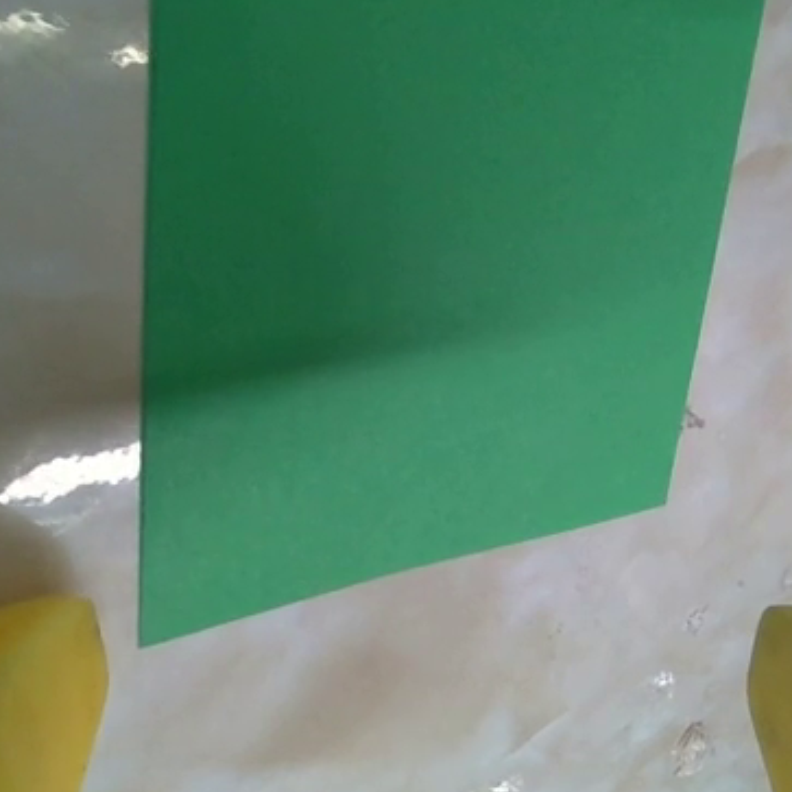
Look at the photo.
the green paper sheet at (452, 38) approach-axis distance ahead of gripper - 39 mm
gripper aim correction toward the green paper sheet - 3 mm to the right and 58 mm up
